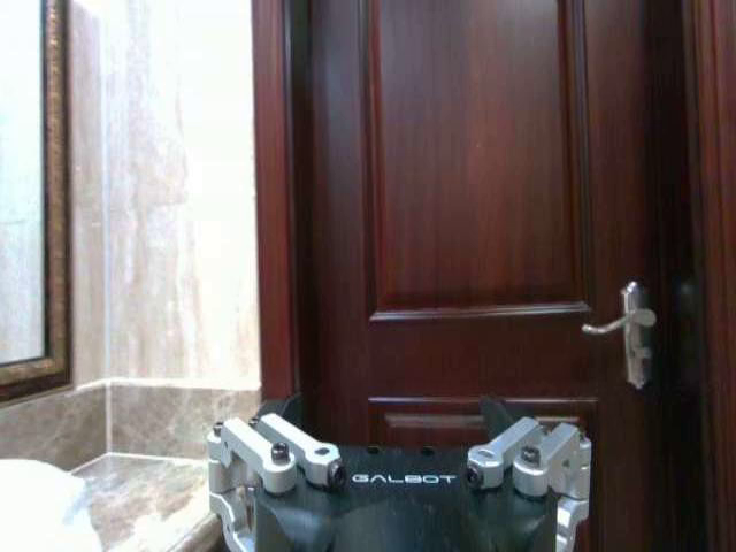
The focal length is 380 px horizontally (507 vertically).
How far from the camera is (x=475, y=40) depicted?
0.735 m

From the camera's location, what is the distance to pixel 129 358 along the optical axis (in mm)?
778

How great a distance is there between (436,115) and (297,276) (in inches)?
14.36

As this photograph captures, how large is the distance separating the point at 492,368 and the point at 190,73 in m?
0.751

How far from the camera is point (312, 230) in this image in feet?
2.534

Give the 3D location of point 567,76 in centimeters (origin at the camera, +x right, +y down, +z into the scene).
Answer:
(35.9, -28.6, 69.8)

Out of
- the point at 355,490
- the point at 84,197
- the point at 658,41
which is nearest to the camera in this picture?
the point at 355,490

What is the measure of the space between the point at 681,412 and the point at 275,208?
2.424 ft

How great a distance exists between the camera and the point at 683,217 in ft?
1.979

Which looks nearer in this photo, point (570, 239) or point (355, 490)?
point (355, 490)

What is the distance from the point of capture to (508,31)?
722 mm

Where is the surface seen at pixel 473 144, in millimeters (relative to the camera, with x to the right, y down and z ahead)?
(192, -200, 735)

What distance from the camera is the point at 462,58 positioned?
741 millimetres

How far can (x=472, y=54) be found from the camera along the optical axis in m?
0.737

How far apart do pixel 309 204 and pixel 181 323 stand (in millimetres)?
317

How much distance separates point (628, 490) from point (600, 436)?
0.083 m

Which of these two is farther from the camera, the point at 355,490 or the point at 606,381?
the point at 606,381

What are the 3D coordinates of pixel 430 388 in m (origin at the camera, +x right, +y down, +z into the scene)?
(0.110, 0.160, 0.744)

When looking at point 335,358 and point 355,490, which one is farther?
point 335,358

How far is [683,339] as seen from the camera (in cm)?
60.9

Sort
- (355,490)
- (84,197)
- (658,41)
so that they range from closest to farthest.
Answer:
(355,490) → (658,41) → (84,197)

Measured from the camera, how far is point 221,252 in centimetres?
73.7

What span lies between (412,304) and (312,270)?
21.0 cm
